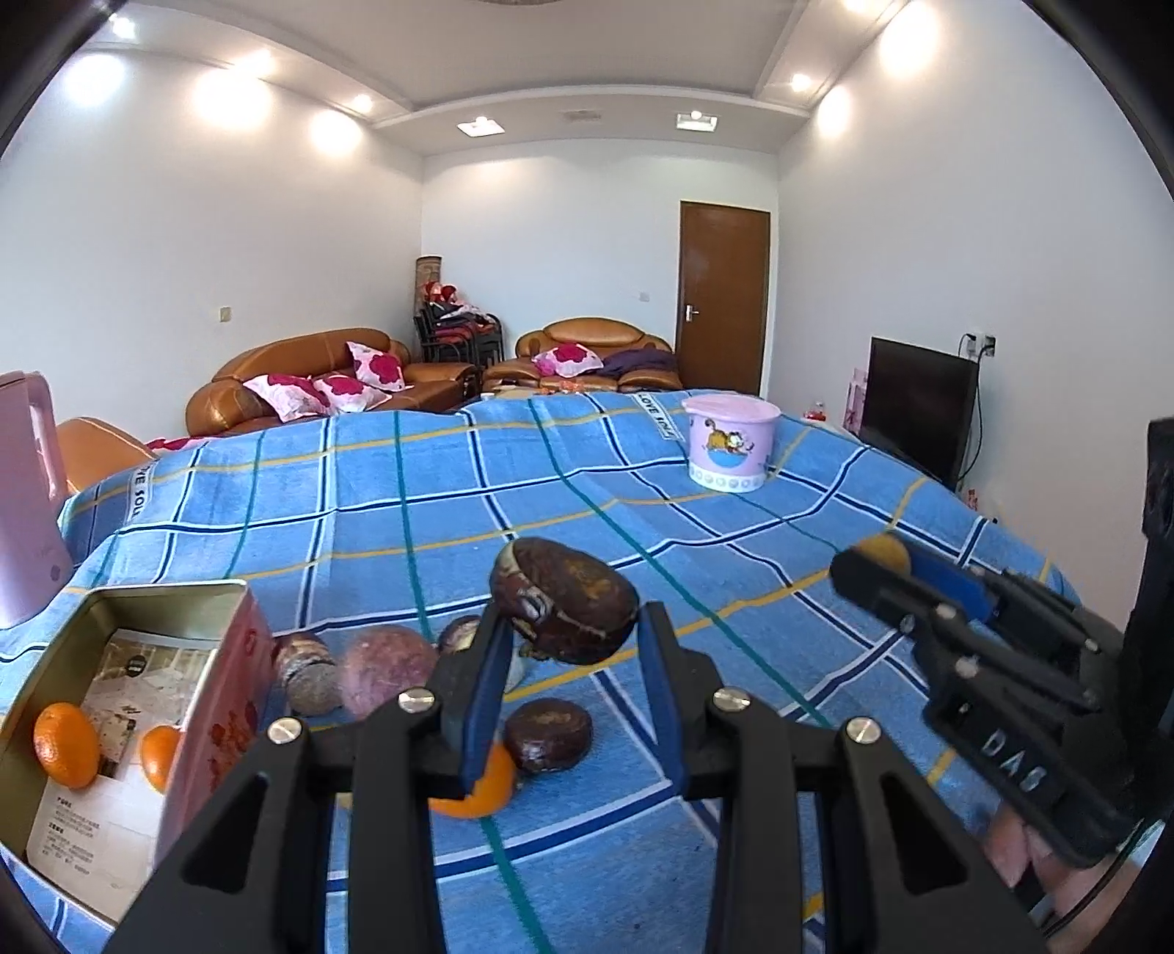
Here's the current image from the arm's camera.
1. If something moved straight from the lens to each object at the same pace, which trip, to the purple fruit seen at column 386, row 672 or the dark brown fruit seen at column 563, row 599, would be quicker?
the dark brown fruit
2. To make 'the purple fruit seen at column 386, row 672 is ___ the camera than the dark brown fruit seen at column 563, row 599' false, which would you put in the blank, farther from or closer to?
closer to
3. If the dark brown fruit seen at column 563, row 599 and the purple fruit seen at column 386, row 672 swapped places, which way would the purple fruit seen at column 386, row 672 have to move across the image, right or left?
right
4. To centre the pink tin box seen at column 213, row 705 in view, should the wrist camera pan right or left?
left
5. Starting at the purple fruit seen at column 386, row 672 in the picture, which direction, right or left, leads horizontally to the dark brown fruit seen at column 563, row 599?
right
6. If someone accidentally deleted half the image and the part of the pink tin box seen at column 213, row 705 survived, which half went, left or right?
right
